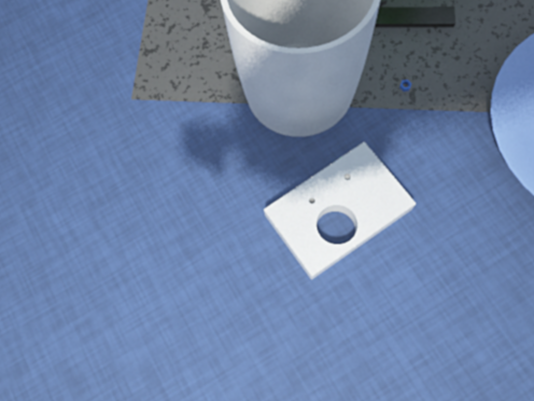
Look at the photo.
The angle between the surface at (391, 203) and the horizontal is 0°.
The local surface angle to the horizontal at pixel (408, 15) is 0°.
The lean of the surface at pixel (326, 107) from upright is 3°.
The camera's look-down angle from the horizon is 72°.
